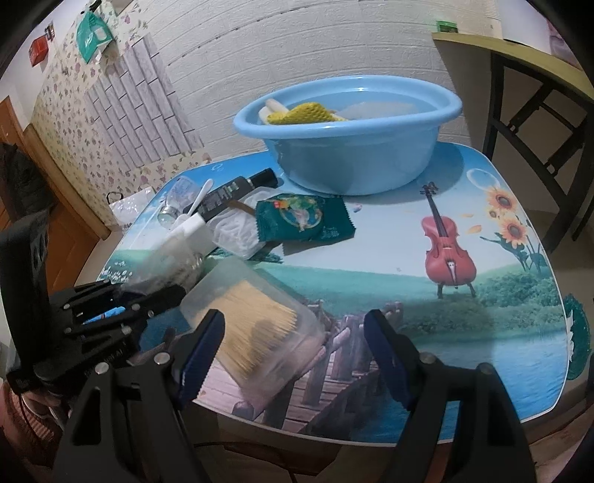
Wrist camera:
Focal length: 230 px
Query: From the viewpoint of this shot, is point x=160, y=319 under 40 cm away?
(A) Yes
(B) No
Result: A
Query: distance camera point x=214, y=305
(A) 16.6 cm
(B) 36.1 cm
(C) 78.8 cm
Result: A
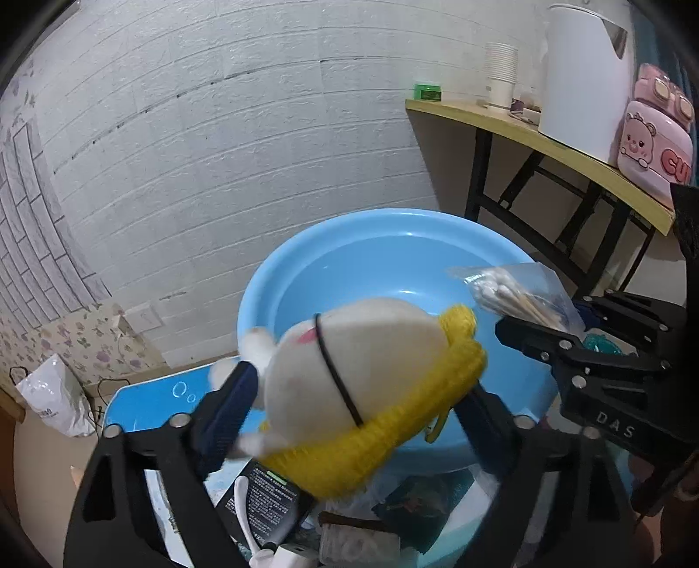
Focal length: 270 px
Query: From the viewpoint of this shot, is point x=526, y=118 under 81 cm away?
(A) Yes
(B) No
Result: A
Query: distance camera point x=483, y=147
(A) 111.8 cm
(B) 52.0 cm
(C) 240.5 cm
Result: B
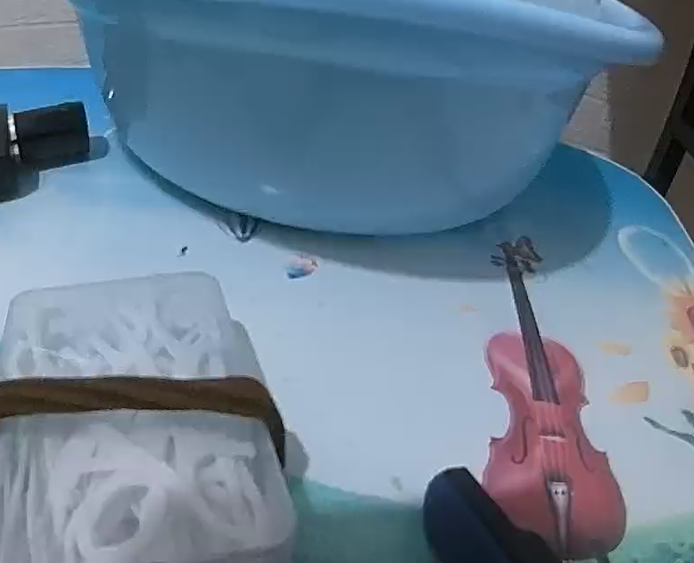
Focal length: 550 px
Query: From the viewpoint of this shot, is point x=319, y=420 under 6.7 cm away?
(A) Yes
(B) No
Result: B
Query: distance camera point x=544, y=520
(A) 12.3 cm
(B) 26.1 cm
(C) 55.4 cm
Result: A
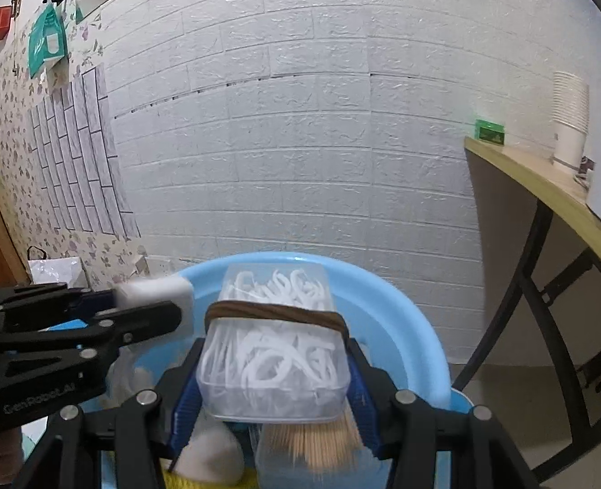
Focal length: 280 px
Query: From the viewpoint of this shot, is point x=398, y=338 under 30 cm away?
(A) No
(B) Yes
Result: B
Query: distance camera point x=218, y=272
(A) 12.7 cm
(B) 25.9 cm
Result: B
